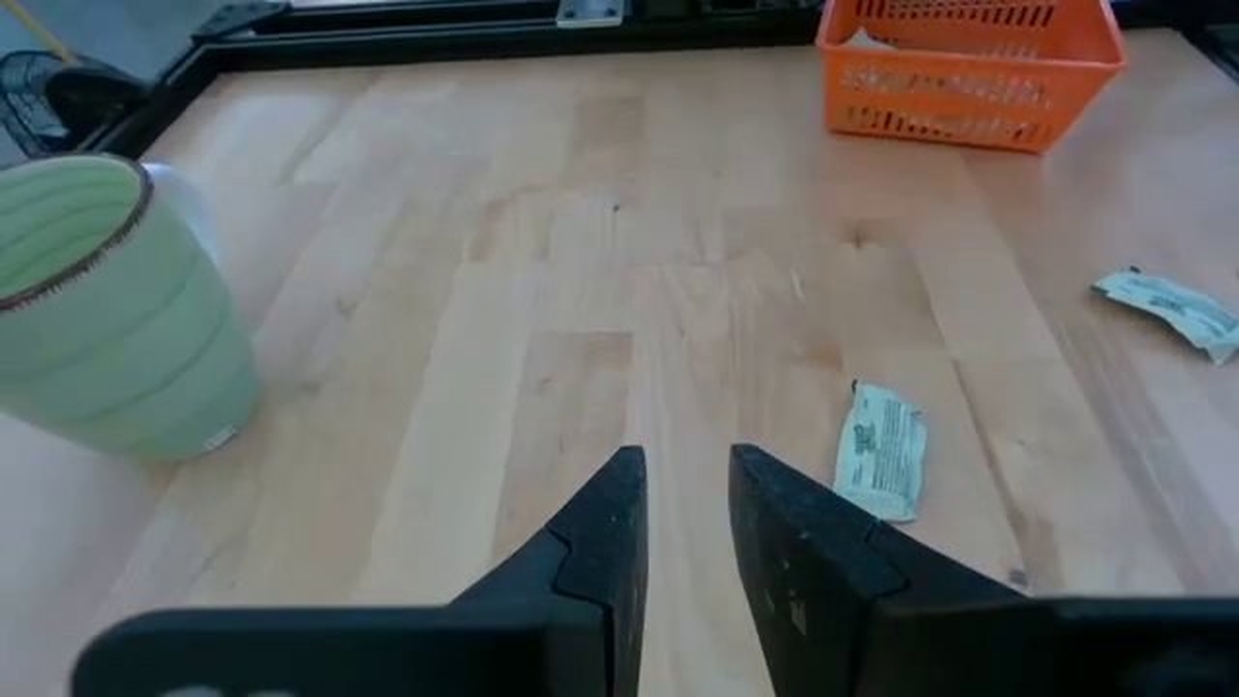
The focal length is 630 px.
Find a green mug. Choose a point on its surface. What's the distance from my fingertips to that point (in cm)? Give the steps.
Where the fingertips would meet: pixel (682, 464), depth ≈ 11.0 cm
Green mug: pixel (126, 355), depth ≈ 20.8 cm
Ahead = object depth - fingertip depth = 20.8 - 11.0 = 9.8 cm
Right of the fingertips ≈ -17.7 cm
Down from the fingertips ≈ -1.9 cm
Total distance = sqrt(ahead^2 + right^2 + down^2) = sqrt(9.8^2 + (-17.7)^2 + (-1.9)^2) = 20.3 cm
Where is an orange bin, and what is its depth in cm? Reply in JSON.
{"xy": [999, 66], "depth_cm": 32.1}
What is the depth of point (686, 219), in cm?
34.3
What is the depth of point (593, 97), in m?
0.434
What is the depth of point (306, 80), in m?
0.484
